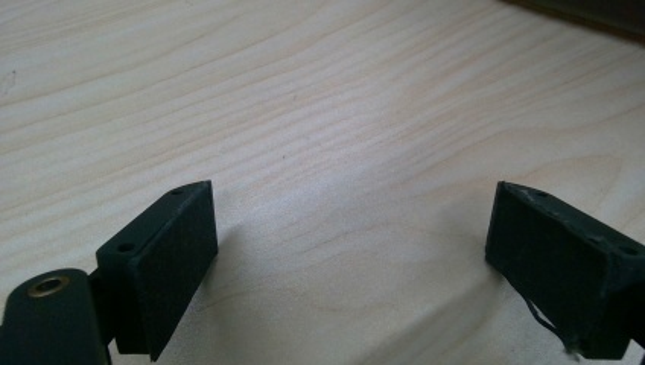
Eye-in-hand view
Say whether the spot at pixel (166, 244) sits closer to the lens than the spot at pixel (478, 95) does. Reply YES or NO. YES
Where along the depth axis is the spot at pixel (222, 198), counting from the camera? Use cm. 11.1 centimetres
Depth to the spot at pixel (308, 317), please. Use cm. 9.3 centimetres
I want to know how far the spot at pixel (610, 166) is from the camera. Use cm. 11.3 centimetres
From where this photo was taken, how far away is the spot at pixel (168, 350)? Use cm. 9.0 centimetres
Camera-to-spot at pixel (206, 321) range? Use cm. 9.3 centimetres
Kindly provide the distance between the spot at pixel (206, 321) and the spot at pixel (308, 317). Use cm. 2.9 centimetres
